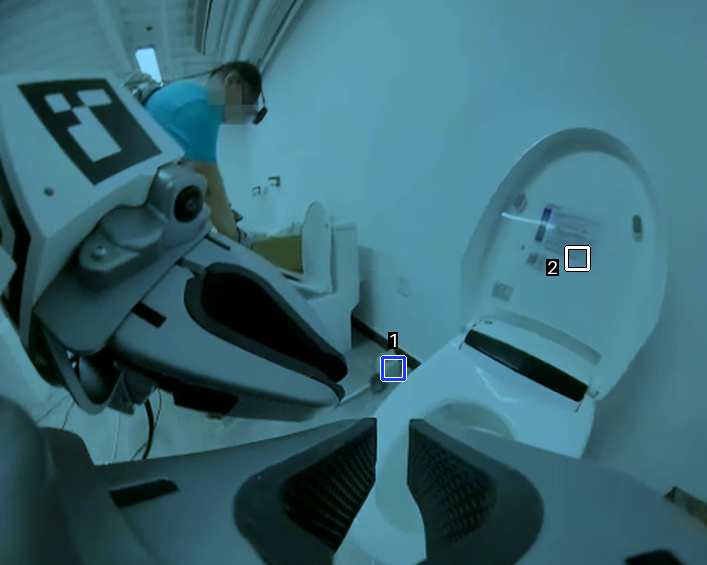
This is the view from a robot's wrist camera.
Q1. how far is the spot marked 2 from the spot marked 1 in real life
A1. 93.6 centimetres

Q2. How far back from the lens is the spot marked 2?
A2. 35.9 centimetres

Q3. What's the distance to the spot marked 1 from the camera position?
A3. 109.8 centimetres

